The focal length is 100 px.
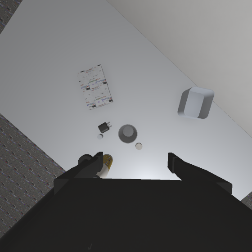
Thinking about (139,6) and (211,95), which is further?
(139,6)

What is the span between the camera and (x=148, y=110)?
52.2cm

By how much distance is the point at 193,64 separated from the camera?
544 millimetres

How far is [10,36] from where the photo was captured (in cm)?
52.3

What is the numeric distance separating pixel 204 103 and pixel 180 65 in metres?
0.299

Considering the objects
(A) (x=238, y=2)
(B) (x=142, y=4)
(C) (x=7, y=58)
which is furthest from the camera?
(C) (x=7, y=58)

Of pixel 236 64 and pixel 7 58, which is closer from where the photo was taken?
pixel 236 64

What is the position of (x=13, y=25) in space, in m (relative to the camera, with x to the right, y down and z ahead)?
(-0.591, -0.528, 0.517)

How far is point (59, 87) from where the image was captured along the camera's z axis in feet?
1.754

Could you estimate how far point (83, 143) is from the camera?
556 millimetres

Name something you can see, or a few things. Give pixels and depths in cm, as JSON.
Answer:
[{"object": "cup", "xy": [128, 133], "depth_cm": 53.5}, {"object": "bottle", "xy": [105, 167], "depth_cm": 43.0}, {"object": "cap", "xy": [138, 146], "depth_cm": 52.6}, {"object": "charger", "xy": [104, 127], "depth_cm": 50.9}, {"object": "book", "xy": [95, 87], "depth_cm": 50.3}, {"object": "bin", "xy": [196, 103], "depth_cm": 50.4}]

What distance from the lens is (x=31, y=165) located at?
1.348 metres

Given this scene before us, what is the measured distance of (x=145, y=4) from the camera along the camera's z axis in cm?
47.3

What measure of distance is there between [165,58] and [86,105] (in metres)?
0.473

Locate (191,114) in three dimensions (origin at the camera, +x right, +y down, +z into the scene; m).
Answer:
(0.341, -0.059, 0.510)

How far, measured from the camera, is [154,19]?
1.639ft

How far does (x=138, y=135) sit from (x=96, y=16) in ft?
2.087

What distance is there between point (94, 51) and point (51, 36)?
0.785ft
